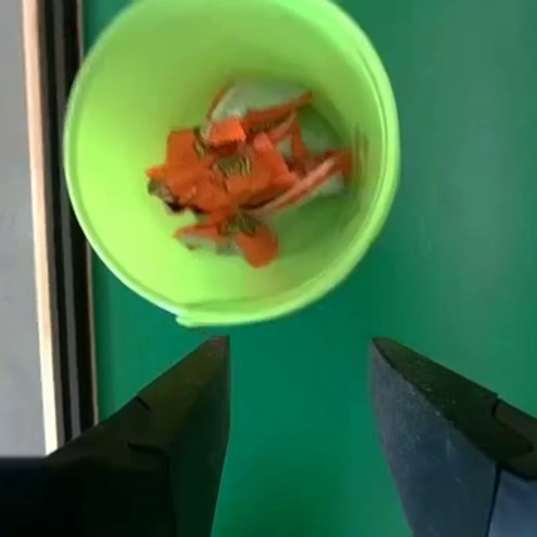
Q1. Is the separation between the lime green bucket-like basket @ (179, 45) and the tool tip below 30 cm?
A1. Yes

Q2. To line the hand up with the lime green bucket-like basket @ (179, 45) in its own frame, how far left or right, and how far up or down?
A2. Left 4.9 cm and up 8.0 cm

